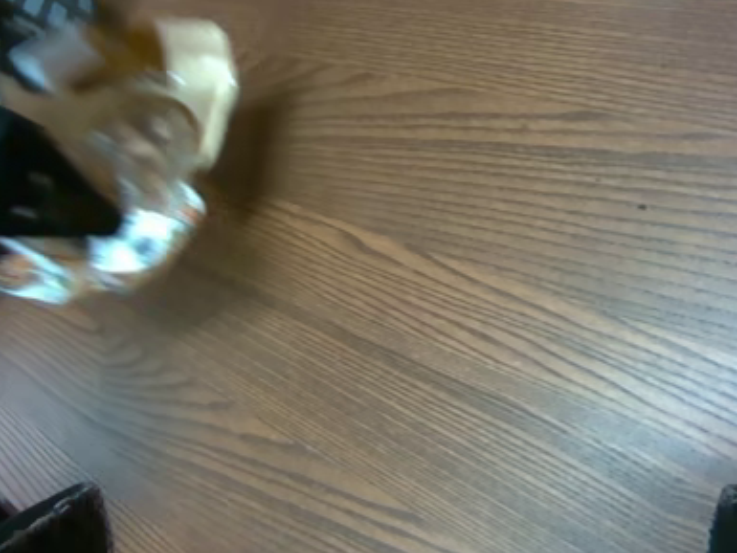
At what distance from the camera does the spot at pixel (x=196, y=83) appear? Approximately 0.445 m
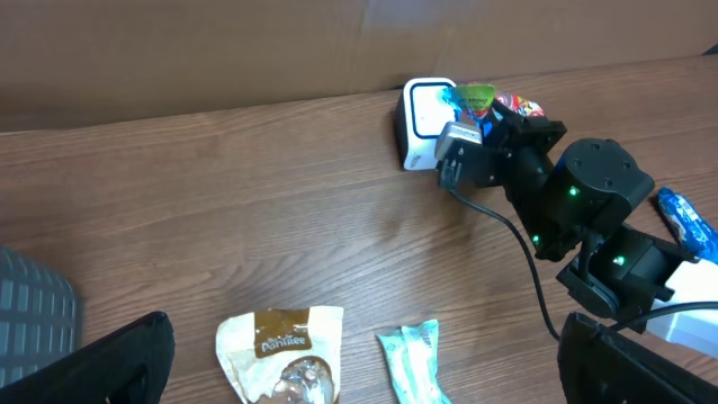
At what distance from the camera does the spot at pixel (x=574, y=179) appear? Approximately 0.313 m
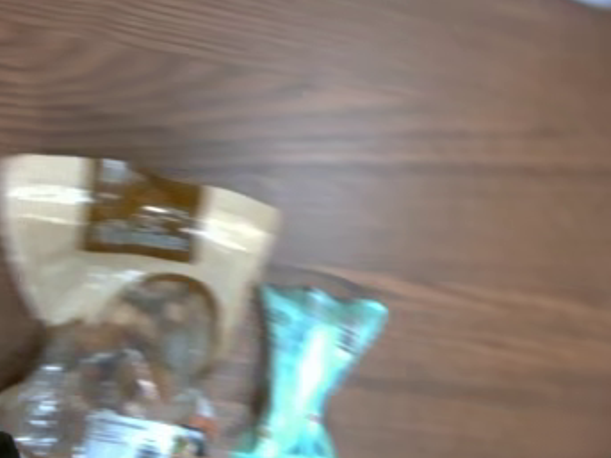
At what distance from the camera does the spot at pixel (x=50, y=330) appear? Approximately 0.327 m
